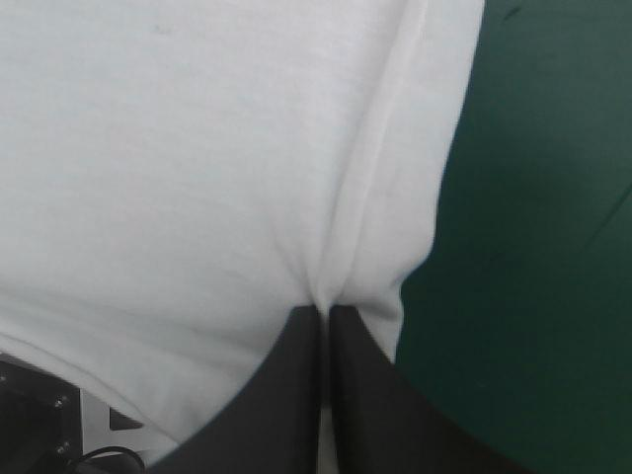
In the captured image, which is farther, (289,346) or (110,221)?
(110,221)

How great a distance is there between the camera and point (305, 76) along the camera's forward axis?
0.146 meters

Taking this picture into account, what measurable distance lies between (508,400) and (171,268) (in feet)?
0.420

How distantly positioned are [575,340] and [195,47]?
0.157 metres

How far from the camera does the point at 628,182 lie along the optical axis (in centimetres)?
15.1

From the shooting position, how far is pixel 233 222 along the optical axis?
154 mm

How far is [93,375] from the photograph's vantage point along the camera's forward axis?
0.519 feet

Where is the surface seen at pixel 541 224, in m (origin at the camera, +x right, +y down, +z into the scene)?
(0.073, 0.003, 0.159)

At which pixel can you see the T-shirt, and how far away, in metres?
(198, 148), 0.155 metres

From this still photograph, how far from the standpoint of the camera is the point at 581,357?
16.8cm

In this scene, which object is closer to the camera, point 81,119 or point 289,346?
point 289,346

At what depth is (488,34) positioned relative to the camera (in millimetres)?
148

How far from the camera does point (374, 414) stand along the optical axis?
74mm

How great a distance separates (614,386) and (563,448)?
0.031 m

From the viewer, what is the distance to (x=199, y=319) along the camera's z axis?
0.516 ft

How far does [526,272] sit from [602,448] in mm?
72

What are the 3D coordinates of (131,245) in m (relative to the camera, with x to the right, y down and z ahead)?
(-0.059, 0.010, 0.159)
